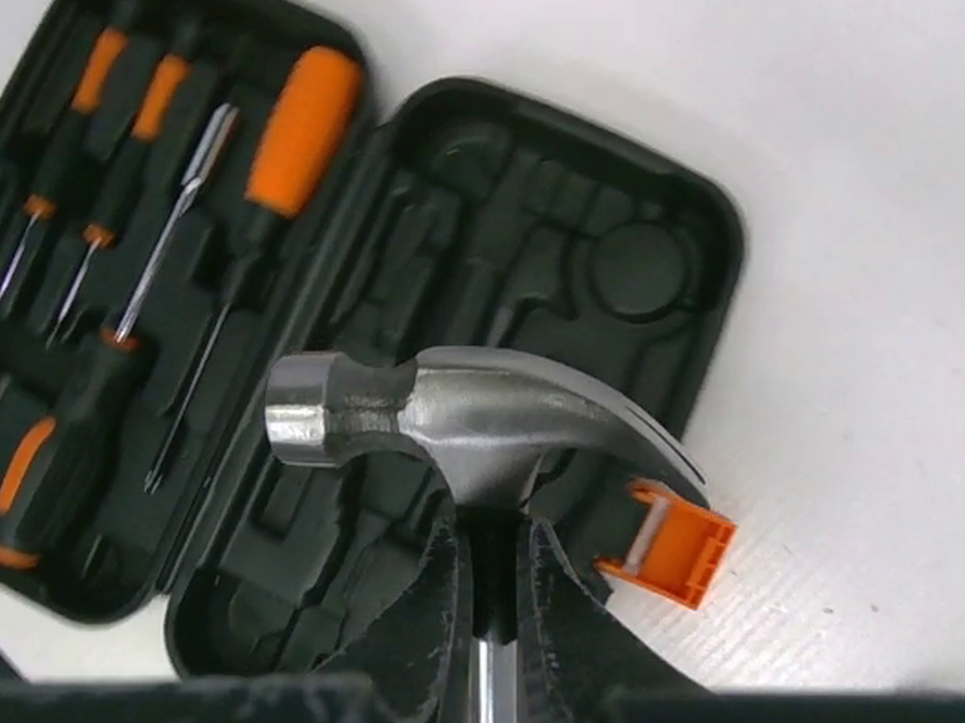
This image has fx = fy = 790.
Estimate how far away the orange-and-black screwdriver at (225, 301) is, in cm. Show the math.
Physical size ≈ 18.4 cm
Edges: (144, 481), (339, 53)
Size in pixels = sqrt((339 - 144)^2 + (481 - 53)^2) = 470 px
Distance = focal length * physical size / size in pixels = 790 * 18.4 / 470 = 30.9 cm
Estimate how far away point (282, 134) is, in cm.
30.0
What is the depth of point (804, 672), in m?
0.300
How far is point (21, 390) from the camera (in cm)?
32.4
